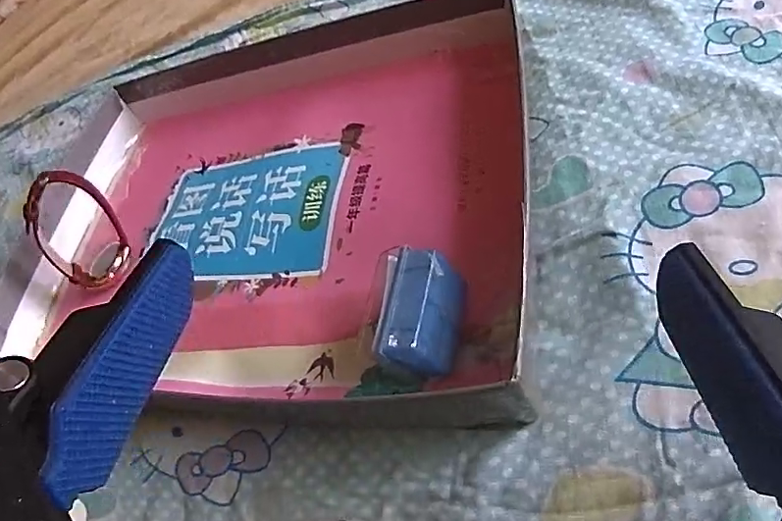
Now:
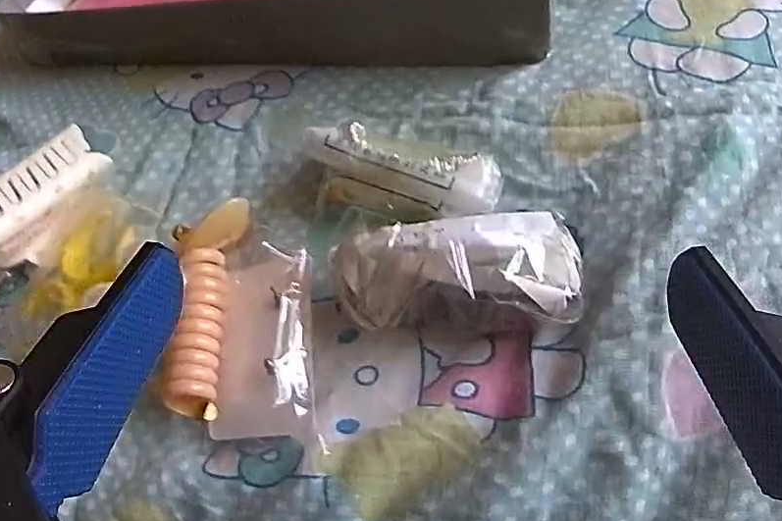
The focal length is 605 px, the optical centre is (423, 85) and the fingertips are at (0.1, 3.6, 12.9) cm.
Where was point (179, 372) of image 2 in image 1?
out of view
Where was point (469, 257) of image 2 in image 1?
out of view
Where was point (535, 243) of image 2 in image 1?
out of view
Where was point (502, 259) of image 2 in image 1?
out of view
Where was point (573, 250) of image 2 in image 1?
out of view
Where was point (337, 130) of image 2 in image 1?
out of view
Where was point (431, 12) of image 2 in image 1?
[394, 406]
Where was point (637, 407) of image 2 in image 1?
out of view
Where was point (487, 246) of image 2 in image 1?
out of view
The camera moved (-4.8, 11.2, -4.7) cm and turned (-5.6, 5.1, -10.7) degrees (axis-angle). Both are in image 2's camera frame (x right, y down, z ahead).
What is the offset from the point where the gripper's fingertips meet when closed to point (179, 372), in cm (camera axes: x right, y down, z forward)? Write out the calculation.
In image 1: out of view, so can't triangulate
Depth ≈ 15.7 cm
Right of the camera ≈ -7.4 cm
Down from the camera ≈ 8.7 cm
From the fingertips = (right, down, depth) - fingertips = (-7.4, 8.7, 15.7) - (0.1, 3.6, 12.9) = (-7.5, 5.1, 2.8) cm
If I closed now, would that point be between the fingertips? no
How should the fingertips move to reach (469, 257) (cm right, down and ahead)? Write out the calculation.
In image 1: out of view, so can't triangulate
Depth ≈ 16.9 cm
Right of the camera ≈ 1.3 cm
Down from the camera ≈ 5.0 cm
From the fingertips = (right, down, depth) - fingertips = (1.3, 5.0, 16.9) - (0.1, 3.6, 12.9) = (1.2, 1.4, 4.0) cm
If I closed now, would that point be between the fingertips? no
